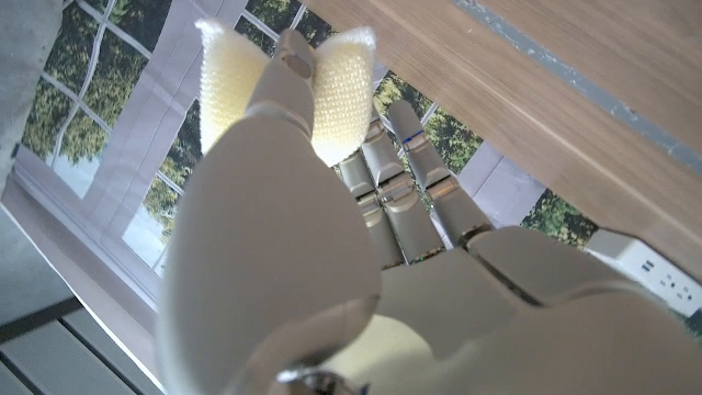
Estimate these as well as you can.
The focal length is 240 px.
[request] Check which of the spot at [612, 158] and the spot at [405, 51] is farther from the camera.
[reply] From the camera's viewpoint, the farther of the spot at [612, 158] and the spot at [405, 51] is the spot at [405, 51].
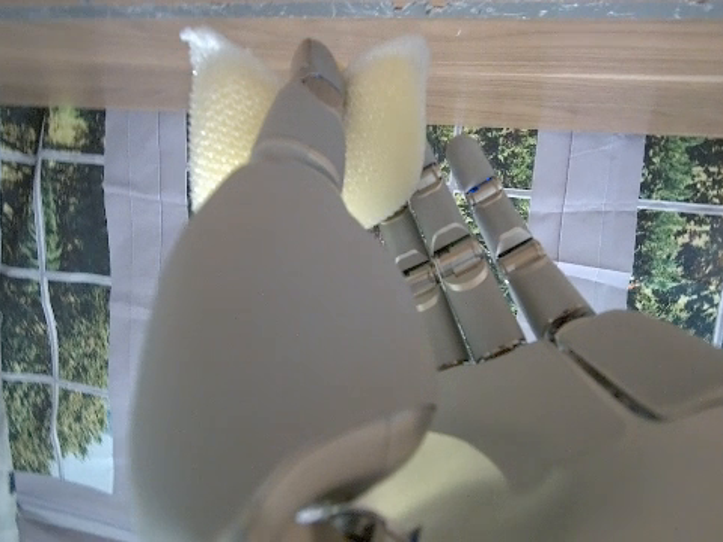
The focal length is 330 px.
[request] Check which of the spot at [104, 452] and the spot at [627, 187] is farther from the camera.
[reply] From the camera's viewpoint, the farther of the spot at [104, 452] and the spot at [627, 187] is the spot at [104, 452].
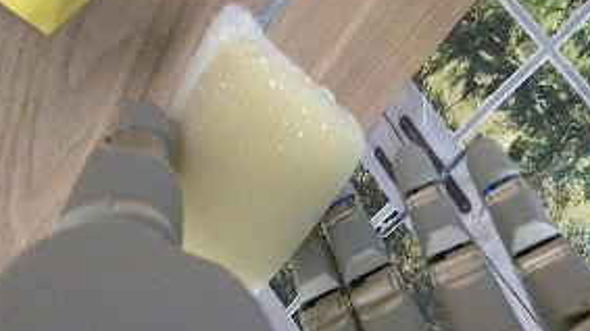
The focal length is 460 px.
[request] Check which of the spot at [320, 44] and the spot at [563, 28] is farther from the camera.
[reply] From the camera's viewpoint, the farther of the spot at [320, 44] and the spot at [563, 28] is the spot at [563, 28].
